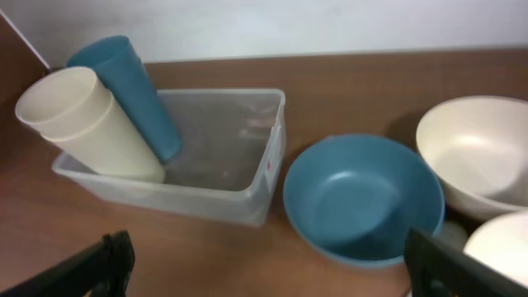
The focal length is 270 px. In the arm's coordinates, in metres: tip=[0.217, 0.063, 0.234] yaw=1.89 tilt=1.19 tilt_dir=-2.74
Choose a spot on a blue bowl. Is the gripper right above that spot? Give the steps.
Blue bowl: pixel (364, 194)
Going straight down, the gripper lands: below the picture
Gap right in the picture ≈ 0.094 m
Gap up in the picture ≈ 0.163 m
Picture right, in the arm's axes = (cos(yaw), sin(yaw)) = (cos(1.89), sin(1.89)) = (-0.314, 0.949)
Picture up, in the arm's axes = (-sin(yaw), cos(yaw)) = (-0.949, -0.314)
Move = gap right × picture right + gap up × picture up = 0.094 × (-0.314, 0.949) + 0.163 × (-0.949, -0.314) = (-0.184, 0.038) m
Target = tip + move = (0.217, 0.063) + (-0.184, 0.038) = (0.033, 0.101) m
Distance to move = √((-0.184)² + 0.038²) = 0.188 m
Lined up (within 0.02 m)? 0.188 ≥ 0.02, so no
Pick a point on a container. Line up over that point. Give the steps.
Container: pixel (223, 172)
Going straight down, the gripper lands: below the picture
Gap right in the picture ≈ -0.115 m
Gap up in the picture ≈ 0.236 m
Picture right, in the arm's axes = (cos(yaw), sin(yaw)) = (cos(1.89), sin(1.89)) = (-0.314, 0.949)
Picture up, in the arm's axes = (-sin(yaw), cos(yaw)) = (-0.949, -0.314)
Move = gap right × picture right + gap up × picture up = -0.115 × (-0.314, 0.949) + 0.236 × (-0.949, -0.314) = (-0.188, -0.183) m
Target = tip + move = (0.217, 0.063) + (-0.188, -0.183) = (0.029, -0.120) m
Distance to move = √((-0.188)² + (-0.183)²) = 0.262 m
Lined up before moving (within 0.02 m)? 0.262 ≥ 0.02, so no
